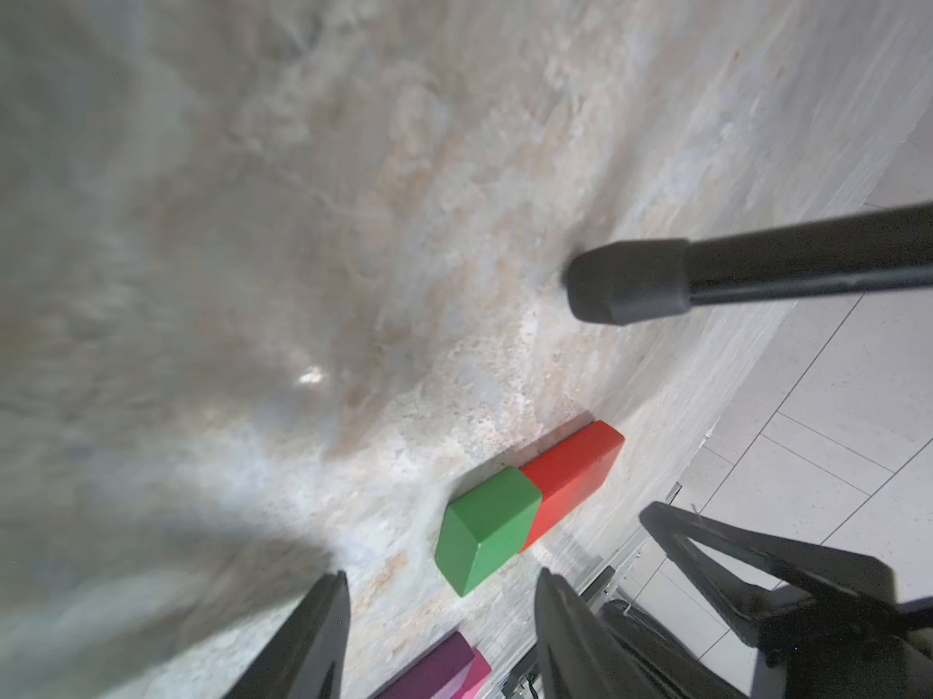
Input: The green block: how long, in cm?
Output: 4.0
